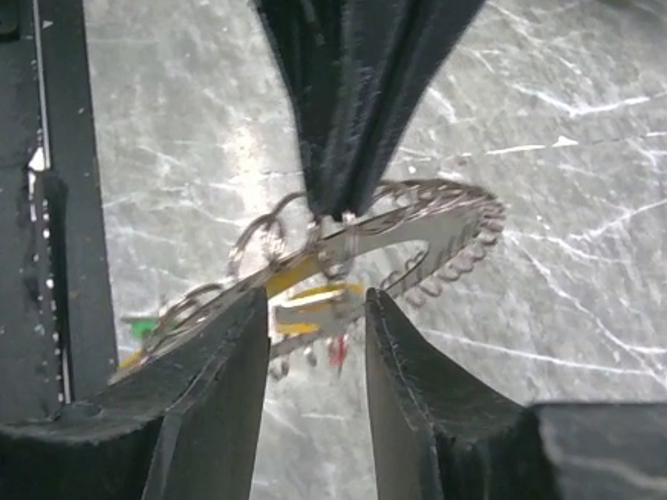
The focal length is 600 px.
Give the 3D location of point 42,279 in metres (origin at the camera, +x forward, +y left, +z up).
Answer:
(0.426, 0.207, -0.021)

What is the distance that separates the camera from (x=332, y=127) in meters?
0.13

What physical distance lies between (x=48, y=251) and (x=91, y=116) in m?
0.12

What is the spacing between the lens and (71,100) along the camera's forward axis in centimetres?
48.1

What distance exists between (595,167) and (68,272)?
0.47m

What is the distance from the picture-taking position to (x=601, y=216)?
545mm

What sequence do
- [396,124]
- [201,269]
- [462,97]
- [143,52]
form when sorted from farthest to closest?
[462,97] > [143,52] > [201,269] > [396,124]

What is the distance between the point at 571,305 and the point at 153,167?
362 millimetres

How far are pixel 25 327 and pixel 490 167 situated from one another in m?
0.40

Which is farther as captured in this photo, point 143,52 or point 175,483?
point 143,52

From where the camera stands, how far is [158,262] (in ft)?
1.47

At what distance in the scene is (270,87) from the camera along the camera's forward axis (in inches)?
20.46

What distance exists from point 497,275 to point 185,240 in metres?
0.26

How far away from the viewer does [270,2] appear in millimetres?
142

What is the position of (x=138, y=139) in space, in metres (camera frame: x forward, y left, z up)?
(0.478, 0.156, 0.088)

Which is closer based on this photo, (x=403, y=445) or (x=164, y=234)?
(x=403, y=445)

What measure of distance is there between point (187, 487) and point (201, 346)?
3.2cm

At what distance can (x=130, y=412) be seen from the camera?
7.6cm

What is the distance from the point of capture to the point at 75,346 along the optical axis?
0.42 metres

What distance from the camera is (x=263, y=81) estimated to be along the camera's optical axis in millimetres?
520

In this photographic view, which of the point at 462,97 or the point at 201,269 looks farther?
the point at 462,97

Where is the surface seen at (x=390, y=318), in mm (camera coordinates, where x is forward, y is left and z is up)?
(121, -11, -14)

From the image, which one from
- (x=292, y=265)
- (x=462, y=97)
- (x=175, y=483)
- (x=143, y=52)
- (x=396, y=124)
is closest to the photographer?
(x=175, y=483)
